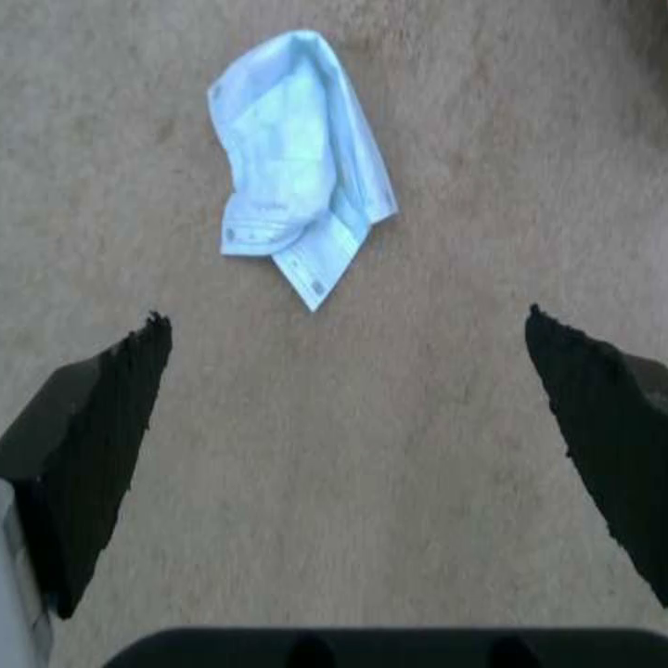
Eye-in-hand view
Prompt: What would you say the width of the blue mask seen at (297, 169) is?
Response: around 9.7cm

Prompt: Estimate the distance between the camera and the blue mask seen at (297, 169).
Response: around 27.4cm

